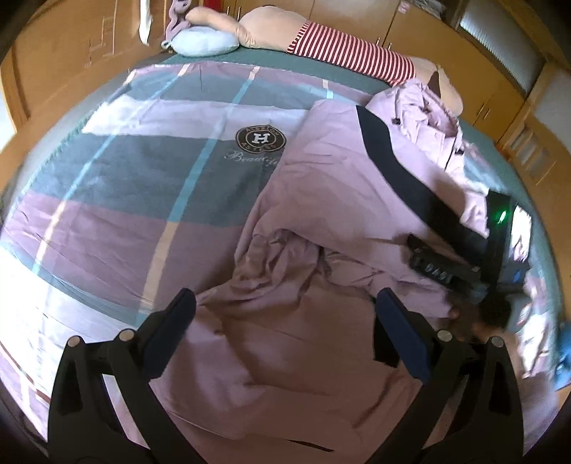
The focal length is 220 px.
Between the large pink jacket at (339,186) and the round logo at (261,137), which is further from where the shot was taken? the round logo
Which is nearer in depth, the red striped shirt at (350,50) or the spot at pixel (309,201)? the spot at pixel (309,201)
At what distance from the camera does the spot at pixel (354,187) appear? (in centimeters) approximately 20.3 centimetres
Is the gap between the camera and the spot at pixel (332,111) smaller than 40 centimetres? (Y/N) Y
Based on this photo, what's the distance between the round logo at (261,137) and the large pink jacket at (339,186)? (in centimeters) approximately 20.0 centimetres
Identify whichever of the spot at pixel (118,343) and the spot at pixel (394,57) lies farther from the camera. the spot at pixel (394,57)
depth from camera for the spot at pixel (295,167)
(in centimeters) approximately 21.6 centimetres
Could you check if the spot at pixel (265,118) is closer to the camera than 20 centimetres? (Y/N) N
